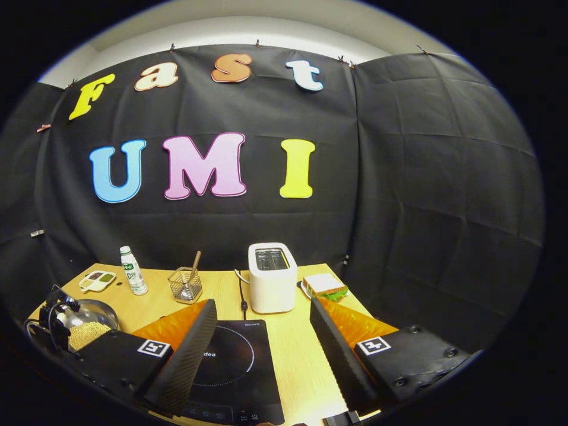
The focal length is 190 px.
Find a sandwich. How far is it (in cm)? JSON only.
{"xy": [321, 285], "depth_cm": 54.1}
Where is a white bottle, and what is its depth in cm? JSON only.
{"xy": [133, 273], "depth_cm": 51.2}
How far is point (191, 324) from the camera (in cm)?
9.6
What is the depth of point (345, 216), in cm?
97.6
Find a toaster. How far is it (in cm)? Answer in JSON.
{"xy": [270, 258], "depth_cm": 55.1}
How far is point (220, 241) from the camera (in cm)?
87.8
